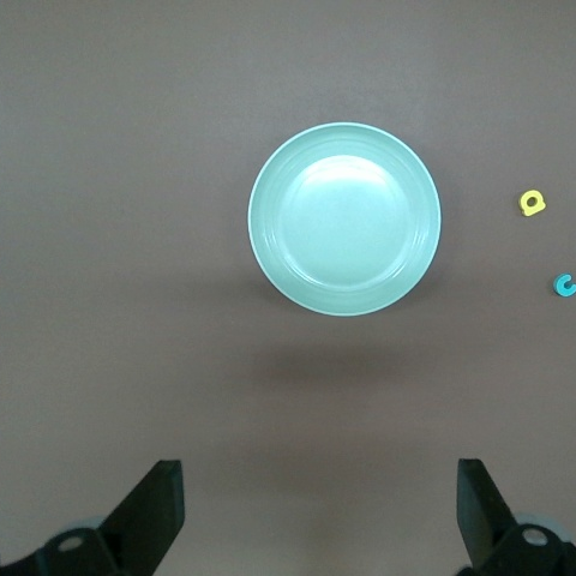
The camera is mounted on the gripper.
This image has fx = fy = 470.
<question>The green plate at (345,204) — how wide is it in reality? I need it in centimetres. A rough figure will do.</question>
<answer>20</answer>
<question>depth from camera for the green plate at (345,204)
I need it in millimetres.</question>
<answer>494</answer>
